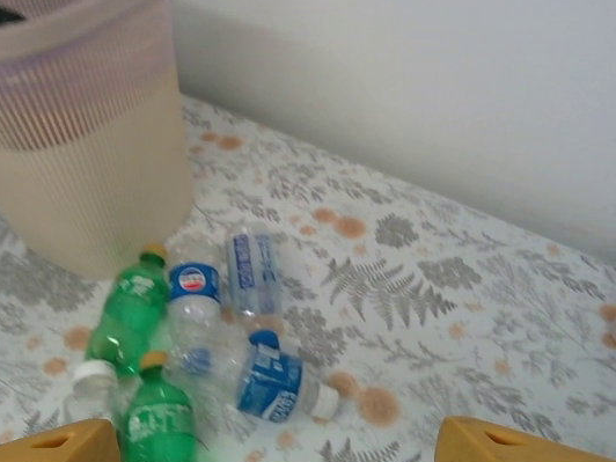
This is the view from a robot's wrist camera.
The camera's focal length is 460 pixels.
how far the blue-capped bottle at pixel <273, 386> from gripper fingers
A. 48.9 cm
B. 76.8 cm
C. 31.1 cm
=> C.
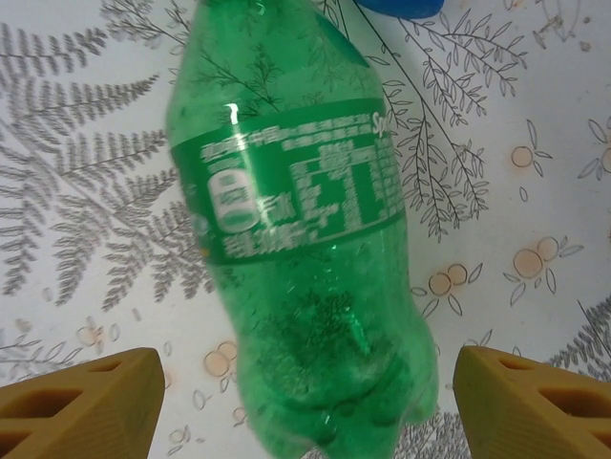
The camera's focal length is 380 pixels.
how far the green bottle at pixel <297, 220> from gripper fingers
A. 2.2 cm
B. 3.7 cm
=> B.
